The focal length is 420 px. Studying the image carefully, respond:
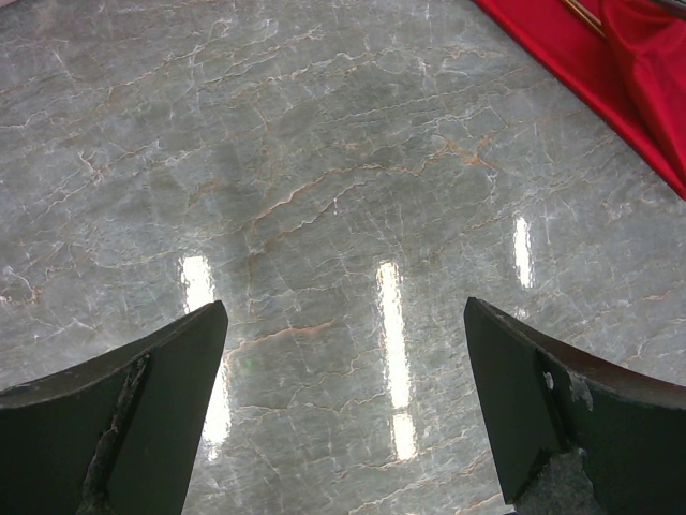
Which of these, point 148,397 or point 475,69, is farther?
point 475,69

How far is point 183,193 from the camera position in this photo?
289 mm

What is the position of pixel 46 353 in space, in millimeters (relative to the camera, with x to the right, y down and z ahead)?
(-201, 63, 276)

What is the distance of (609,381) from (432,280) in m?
0.253

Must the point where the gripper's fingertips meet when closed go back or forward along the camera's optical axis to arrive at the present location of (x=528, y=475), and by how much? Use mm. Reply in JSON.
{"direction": "back", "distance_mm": 52}

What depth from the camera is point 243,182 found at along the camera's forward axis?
0.975ft

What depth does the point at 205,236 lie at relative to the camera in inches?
11.55

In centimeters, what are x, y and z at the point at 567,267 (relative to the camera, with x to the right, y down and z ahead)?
(18.5, 0.7, 35.4)

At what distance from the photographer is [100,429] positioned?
7.5 centimetres

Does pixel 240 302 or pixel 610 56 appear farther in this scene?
pixel 610 56

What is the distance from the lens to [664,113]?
35.0 centimetres

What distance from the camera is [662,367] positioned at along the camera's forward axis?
379 mm

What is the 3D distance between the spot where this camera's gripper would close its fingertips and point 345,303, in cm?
16.7

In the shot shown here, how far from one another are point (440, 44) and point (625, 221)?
22.1 cm

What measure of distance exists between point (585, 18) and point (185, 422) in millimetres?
411

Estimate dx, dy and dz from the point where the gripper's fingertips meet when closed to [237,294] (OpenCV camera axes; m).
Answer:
(-0.078, 0.007, 0.150)

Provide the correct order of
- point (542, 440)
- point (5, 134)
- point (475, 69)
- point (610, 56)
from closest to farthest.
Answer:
point (542, 440)
point (5, 134)
point (475, 69)
point (610, 56)

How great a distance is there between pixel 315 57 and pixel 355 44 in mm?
32

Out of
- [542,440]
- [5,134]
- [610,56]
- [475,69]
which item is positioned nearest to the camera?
[542,440]

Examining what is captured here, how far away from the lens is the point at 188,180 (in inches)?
11.39

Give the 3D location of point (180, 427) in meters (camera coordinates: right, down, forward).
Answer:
(-0.044, 0.044, 0.110)

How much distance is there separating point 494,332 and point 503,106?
271mm

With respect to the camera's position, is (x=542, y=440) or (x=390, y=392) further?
(x=390, y=392)

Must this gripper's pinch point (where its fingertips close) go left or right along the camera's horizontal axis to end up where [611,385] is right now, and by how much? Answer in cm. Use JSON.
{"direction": "right", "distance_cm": 4.9}

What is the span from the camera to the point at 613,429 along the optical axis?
0.066 m

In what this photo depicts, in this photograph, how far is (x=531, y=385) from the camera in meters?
0.096

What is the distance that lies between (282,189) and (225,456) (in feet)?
0.648
